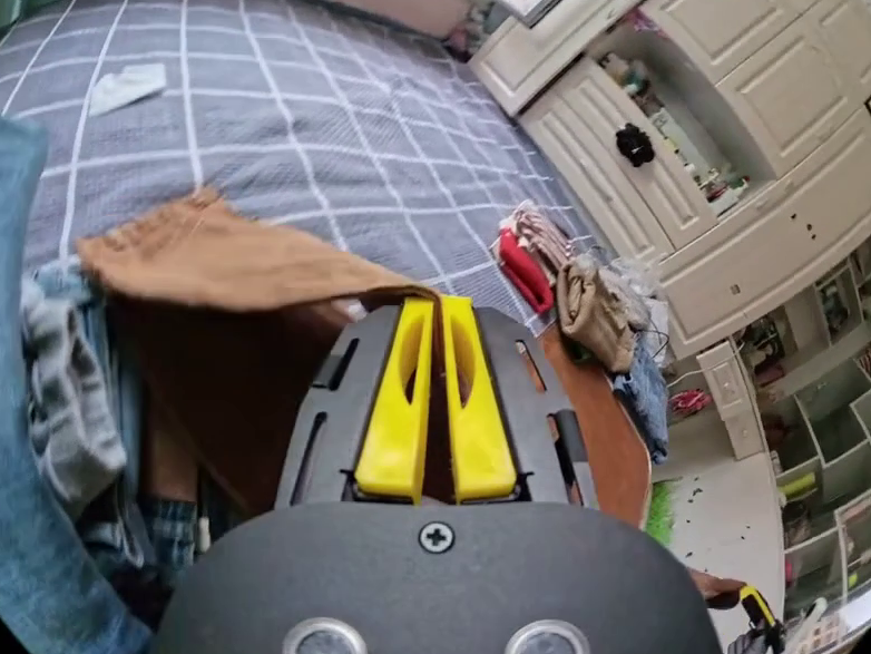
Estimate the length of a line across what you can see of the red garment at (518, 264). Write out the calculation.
True size ~ 48.1 cm
Opposite edges: (499, 238), (551, 309)
Size in pixels = sqrt((551 - 499)**2 + (309 - 238)**2) = 88 px
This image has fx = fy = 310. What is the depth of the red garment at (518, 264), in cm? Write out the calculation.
Distance from the camera = focal length * true size / size in pixels = 310 * 48.1 / 88 = 169.4 cm
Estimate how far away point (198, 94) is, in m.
0.816
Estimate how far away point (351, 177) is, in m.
1.194
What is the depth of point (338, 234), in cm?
101.8
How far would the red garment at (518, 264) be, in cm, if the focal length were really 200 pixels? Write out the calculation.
Distance from the camera = focal length * true size / size in pixels = 200 * 48.1 / 88 = 109.3 cm
